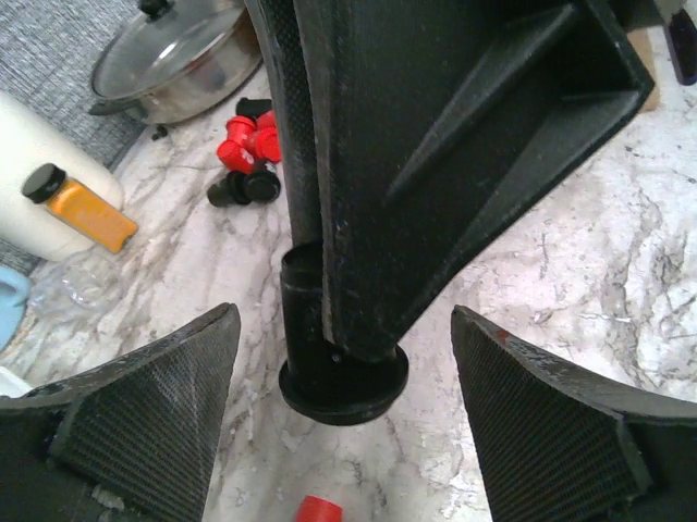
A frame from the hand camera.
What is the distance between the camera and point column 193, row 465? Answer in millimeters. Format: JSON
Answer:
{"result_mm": 107}
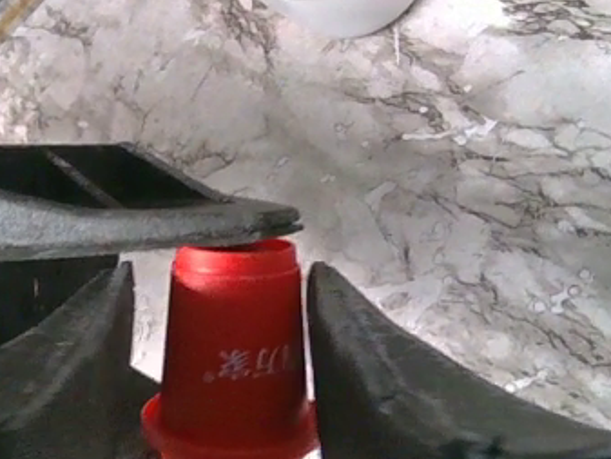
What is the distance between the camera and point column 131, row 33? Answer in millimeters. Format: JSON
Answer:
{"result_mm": 524}
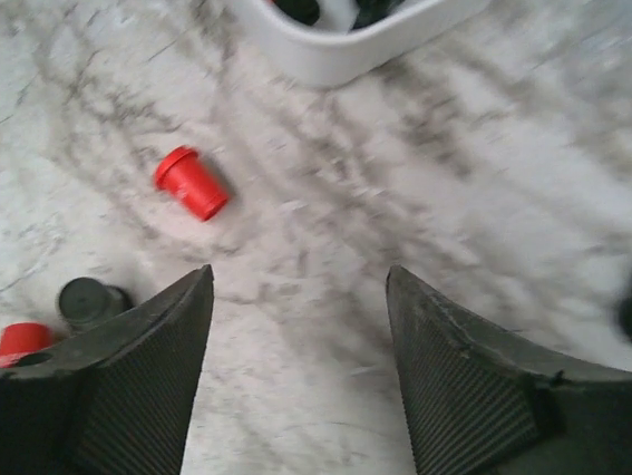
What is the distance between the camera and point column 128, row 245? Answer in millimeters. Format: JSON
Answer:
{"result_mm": 276}
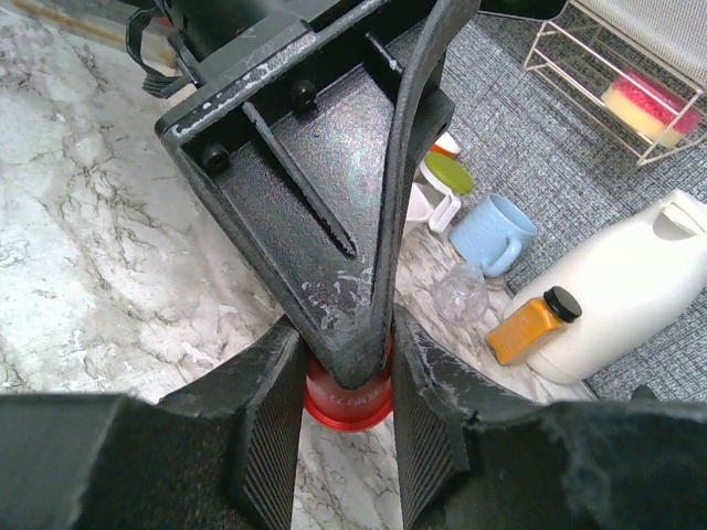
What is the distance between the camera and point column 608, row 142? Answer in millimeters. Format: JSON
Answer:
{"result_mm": 606}
